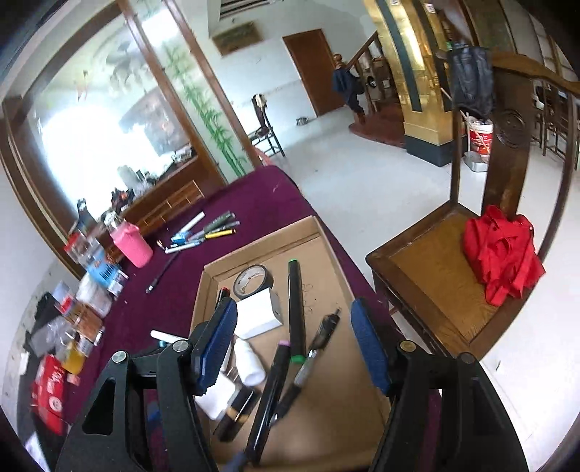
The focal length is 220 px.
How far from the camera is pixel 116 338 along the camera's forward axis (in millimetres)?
376

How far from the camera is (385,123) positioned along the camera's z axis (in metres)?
2.316

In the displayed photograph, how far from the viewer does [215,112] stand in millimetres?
1139

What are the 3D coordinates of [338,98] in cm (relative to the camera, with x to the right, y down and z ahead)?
(105.5, -328.0, 411.5)

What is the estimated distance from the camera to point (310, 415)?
0.164 m

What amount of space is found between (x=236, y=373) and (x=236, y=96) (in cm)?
454.1

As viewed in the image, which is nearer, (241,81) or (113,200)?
(113,200)

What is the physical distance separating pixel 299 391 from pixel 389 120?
295.9cm

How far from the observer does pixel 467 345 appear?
332 millimetres

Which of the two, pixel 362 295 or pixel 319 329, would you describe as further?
pixel 362 295

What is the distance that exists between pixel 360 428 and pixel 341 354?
3.17 inches

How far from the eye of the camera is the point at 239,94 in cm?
349.8

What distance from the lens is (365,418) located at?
0.143 metres

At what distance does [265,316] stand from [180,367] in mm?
184

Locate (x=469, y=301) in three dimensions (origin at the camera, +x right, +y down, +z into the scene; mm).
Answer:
(423, 133, 394)

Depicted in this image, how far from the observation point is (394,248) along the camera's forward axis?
1.970ft

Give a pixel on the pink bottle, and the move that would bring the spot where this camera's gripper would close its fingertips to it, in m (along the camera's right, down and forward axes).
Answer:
[132,243], offset (-0.460, -0.042, 0.398)

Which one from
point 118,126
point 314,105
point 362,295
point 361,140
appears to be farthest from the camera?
point 314,105
